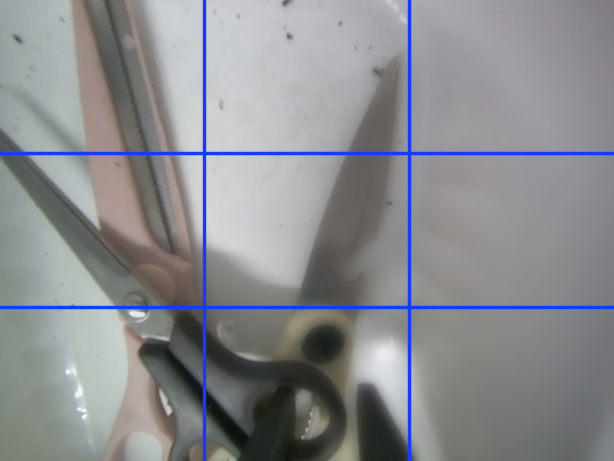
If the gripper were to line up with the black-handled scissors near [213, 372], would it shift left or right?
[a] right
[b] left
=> b
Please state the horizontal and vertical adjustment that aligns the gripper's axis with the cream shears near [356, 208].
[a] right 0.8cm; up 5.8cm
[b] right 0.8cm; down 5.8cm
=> a
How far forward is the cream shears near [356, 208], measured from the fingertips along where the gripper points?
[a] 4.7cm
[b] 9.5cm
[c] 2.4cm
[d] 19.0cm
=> c
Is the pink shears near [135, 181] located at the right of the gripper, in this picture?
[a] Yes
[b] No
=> b
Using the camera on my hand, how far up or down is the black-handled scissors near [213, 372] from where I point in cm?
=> up 1.8cm
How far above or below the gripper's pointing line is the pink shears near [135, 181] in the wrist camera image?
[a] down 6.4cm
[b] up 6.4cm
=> b
